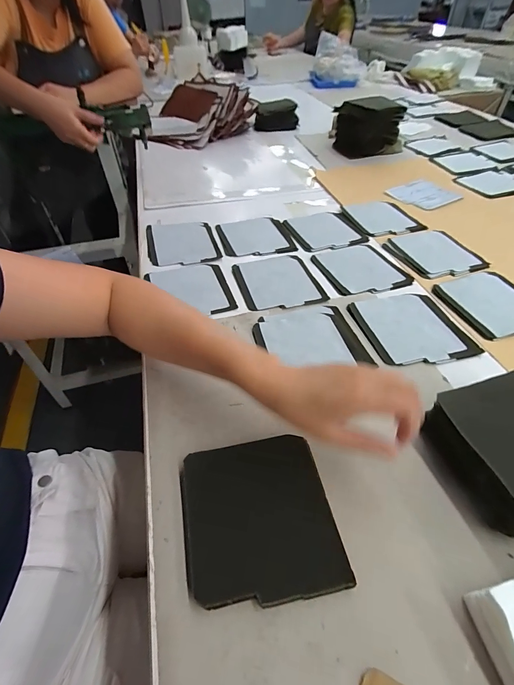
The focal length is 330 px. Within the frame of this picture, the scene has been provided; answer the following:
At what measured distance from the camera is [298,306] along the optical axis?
51.1 centimetres

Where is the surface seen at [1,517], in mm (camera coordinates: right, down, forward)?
(-297, 204, 379)

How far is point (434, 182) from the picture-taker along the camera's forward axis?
79.7 centimetres

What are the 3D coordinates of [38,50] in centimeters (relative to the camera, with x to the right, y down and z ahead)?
(-52.1, -69.6, 77.6)

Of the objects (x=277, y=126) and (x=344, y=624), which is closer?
(x=344, y=624)

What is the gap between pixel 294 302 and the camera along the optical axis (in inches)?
20.24

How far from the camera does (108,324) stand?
375mm

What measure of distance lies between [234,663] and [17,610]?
9.22 inches

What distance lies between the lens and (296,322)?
1.594ft

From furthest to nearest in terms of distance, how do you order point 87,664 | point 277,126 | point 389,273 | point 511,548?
1. point 277,126
2. point 389,273
3. point 87,664
4. point 511,548

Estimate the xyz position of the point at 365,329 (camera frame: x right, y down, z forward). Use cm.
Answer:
(15.9, -1.9, 48.0)

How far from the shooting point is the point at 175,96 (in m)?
1.13

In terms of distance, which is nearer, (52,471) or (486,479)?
(486,479)

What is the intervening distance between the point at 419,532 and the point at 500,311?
36.5 cm

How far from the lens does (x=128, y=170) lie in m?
1.06

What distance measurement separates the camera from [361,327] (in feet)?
1.59

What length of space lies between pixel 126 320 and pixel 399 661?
0.38 meters

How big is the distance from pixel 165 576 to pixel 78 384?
1034mm

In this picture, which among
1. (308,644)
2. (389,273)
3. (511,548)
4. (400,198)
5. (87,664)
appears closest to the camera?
(308,644)

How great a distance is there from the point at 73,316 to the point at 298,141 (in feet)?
3.31

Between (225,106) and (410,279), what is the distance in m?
0.86

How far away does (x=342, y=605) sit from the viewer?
0.868 ft

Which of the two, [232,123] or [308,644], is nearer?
[308,644]
